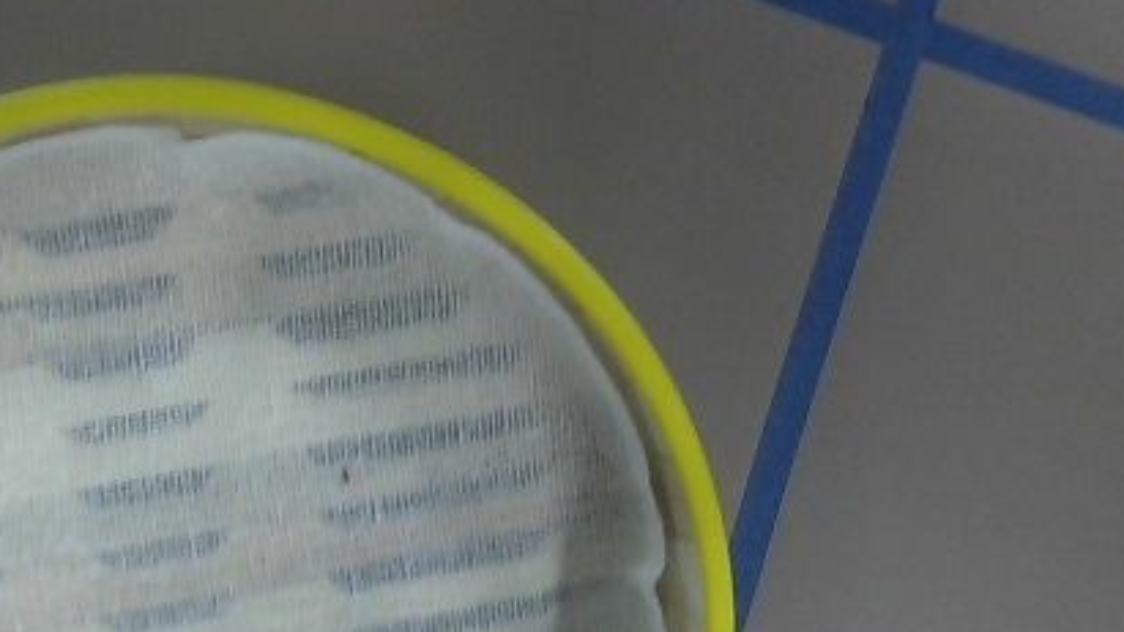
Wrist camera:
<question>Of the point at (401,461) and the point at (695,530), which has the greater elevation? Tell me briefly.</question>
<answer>The point at (695,530) is higher.</answer>
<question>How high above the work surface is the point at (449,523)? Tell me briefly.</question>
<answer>Its height is 2.3 centimeters.</answer>
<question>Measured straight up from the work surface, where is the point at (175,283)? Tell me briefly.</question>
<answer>It's 2.2 centimeters up.</answer>
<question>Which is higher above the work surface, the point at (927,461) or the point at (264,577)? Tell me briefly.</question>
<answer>The point at (264,577) is higher.</answer>
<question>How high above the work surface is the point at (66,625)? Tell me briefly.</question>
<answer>Its height is 1.9 centimeters.</answer>
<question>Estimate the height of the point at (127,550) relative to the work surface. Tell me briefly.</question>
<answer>Its height is 1.9 centimeters.</answer>
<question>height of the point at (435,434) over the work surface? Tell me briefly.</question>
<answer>It's 2.3 centimeters up.</answer>
